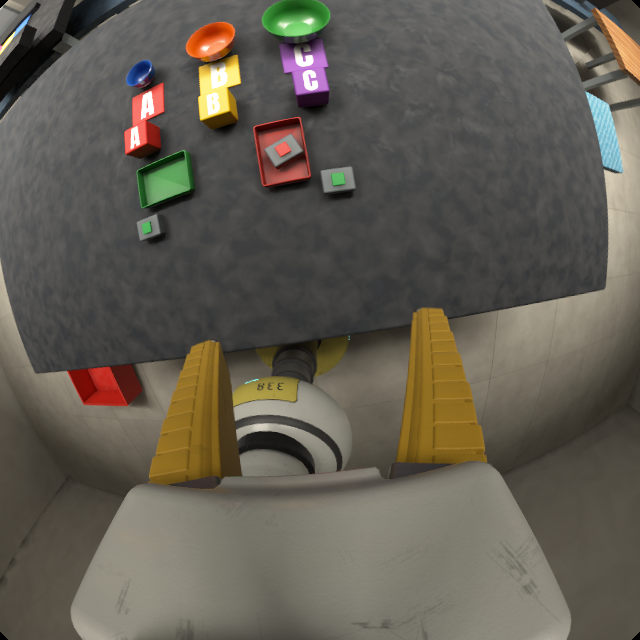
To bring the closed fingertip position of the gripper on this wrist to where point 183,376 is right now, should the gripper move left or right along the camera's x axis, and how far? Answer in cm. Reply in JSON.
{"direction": "left", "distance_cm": 6.4}

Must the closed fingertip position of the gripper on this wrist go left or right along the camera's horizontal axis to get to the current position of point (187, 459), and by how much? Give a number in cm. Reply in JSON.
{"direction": "left", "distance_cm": 3.7}

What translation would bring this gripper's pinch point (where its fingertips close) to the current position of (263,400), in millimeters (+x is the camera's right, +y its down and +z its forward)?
(-109, 144, 340)

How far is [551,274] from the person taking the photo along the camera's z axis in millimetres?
567

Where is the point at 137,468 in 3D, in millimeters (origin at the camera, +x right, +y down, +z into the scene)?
(-1850, 1505, 1998)

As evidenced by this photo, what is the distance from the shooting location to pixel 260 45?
387mm

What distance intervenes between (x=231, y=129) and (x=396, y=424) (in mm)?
1840

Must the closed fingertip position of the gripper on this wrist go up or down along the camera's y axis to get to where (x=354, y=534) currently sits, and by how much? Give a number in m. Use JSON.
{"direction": "down", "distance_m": 0.019}

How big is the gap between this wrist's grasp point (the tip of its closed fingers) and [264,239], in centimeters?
44.6

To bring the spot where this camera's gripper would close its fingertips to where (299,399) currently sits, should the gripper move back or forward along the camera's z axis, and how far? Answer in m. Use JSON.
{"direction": "forward", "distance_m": 0.351}

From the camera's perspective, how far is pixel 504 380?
1.616m

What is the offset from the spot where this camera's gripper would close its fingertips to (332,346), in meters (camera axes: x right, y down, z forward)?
(0.059, 0.106, 1.052)

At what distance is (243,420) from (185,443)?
1.508ft

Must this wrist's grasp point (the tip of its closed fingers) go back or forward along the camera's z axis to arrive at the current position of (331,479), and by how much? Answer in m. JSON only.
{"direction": "back", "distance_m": 0.117}

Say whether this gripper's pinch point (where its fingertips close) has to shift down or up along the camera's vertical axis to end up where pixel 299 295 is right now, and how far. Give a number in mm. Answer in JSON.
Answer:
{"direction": "up", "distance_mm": 69}

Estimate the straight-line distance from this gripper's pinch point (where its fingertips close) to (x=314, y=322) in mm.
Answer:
450

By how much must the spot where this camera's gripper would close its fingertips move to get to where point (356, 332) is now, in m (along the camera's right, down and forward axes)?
(0.087, 0.014, 0.458)

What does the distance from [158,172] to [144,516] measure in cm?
68.9

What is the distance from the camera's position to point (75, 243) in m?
0.538

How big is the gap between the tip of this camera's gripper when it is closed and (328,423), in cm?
39.9
